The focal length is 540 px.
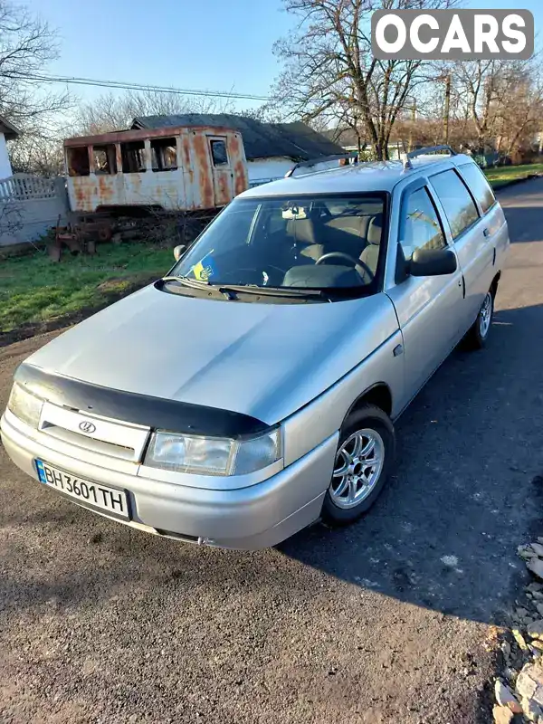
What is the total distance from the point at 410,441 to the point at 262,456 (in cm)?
186

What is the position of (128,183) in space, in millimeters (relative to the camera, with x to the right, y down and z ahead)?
(-3910, -4873, 14594)

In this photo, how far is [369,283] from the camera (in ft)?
10.3

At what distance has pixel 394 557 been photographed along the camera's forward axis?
8.76 ft

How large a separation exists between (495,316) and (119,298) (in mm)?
5313

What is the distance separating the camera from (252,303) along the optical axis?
3.14 m

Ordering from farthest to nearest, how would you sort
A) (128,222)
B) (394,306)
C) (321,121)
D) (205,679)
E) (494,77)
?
(494,77) > (321,121) > (128,222) > (394,306) > (205,679)

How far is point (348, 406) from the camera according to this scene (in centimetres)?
261

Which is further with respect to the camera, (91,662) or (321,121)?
(321,121)

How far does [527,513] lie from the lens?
292cm

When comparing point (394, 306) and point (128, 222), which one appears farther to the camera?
point (128, 222)

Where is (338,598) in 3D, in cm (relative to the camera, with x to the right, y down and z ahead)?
(31, 109, 246)

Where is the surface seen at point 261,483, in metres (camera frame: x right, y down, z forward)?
(-0.04, 0.49, 2.17)

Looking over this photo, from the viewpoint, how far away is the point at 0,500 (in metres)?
3.29

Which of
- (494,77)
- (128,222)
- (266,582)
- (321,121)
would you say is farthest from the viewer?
(494,77)

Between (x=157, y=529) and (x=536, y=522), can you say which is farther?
(x=536, y=522)

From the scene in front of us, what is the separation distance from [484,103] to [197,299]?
185ft

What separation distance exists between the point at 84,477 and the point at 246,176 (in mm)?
14103

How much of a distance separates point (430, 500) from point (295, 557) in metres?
0.89

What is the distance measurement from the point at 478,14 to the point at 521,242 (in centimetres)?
1065

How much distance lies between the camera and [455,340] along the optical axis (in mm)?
4348

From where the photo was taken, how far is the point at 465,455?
3.53 m

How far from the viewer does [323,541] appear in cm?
282
